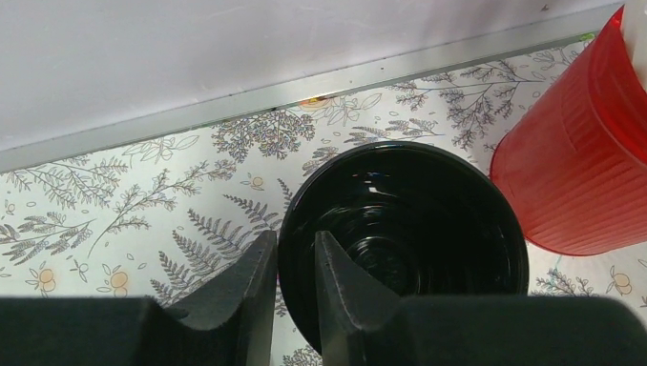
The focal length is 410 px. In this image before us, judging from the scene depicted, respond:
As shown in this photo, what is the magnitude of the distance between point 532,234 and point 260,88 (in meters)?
0.240

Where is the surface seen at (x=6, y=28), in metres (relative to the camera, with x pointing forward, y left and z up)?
(0.226, 0.183, 0.090)

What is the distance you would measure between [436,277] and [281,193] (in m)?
0.154

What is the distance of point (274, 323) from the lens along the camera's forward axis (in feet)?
0.921

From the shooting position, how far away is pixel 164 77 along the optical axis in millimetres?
311

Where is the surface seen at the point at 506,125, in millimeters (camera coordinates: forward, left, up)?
(320, -140, 44)

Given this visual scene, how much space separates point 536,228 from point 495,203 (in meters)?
0.139

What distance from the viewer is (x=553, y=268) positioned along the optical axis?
0.286m

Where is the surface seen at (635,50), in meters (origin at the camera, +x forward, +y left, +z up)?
(0.155, -0.115, 0.049)

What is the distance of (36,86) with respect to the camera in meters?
0.280

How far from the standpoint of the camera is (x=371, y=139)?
1.051 ft

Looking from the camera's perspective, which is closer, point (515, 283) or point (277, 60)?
point (515, 283)

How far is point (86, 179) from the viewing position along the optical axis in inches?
12.57

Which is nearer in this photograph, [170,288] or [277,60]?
[170,288]

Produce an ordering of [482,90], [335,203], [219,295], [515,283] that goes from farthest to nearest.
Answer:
[482,90] > [335,203] > [515,283] > [219,295]

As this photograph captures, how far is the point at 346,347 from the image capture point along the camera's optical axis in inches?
2.51

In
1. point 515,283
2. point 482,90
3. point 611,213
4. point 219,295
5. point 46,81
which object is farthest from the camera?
point 482,90

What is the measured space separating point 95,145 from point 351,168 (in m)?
0.268

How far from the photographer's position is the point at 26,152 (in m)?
0.339

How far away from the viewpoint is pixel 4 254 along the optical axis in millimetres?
303

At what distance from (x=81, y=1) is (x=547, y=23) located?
359mm

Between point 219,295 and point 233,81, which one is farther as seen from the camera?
point 233,81

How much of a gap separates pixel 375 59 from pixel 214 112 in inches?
5.77
